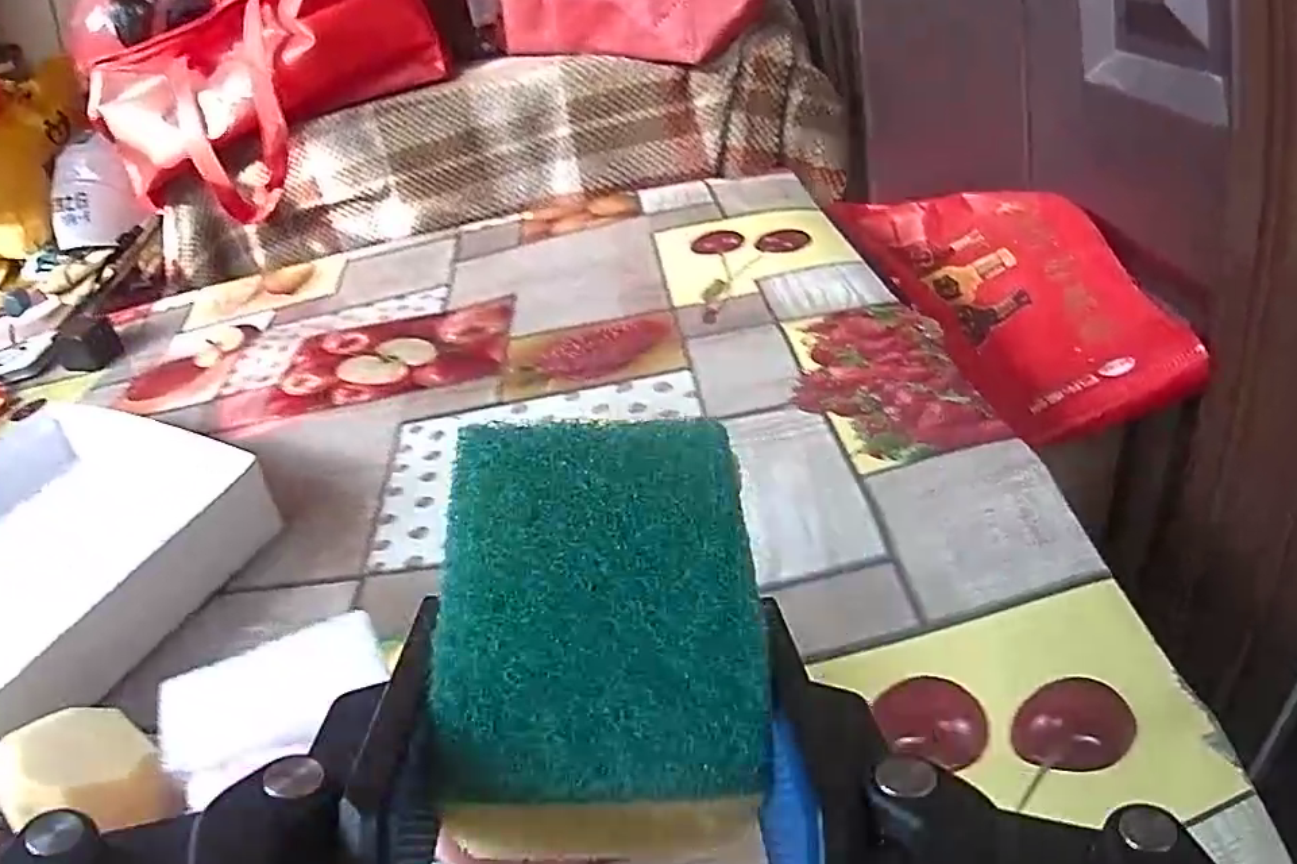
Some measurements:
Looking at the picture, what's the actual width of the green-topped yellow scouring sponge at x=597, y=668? 4.1 centimetres.
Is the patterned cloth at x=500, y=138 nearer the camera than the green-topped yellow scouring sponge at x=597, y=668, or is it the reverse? The green-topped yellow scouring sponge.
